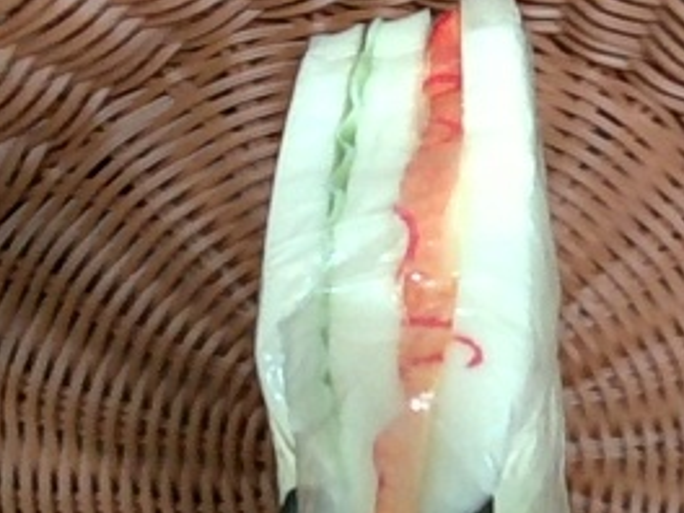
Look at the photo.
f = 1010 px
Locate the wrapped sandwich and estimate the distance from the camera (mm).

x=413, y=262, 162 mm

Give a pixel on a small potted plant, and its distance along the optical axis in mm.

No small potted plant in view, so I can't say.

